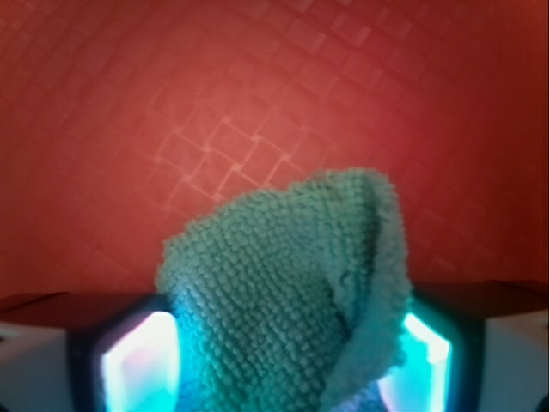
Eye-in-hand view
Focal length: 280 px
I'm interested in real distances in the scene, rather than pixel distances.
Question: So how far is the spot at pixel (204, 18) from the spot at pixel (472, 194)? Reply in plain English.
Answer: Straight-line distance, the spot at pixel (204, 18) to the spot at pixel (472, 194): 11.8 cm.

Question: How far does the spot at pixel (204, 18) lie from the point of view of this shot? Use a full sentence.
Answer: The z-distance from the camera to the spot at pixel (204, 18) is 10.2 cm.

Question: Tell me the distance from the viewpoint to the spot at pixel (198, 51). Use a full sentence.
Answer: The camera sees the spot at pixel (198, 51) at a depth of 10.1 cm.

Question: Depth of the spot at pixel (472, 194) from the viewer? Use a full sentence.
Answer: Along the camera's viewing axis, the spot at pixel (472, 194) is 9.9 cm out.

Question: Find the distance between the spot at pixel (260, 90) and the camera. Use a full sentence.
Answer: The z-distance from the camera to the spot at pixel (260, 90) is 10.1 cm.

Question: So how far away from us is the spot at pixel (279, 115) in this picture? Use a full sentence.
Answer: The range from the camera to the spot at pixel (279, 115) is 10.0 cm.

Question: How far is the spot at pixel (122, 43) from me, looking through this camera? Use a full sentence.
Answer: The distance from the camera to the spot at pixel (122, 43) is 10.1 cm.

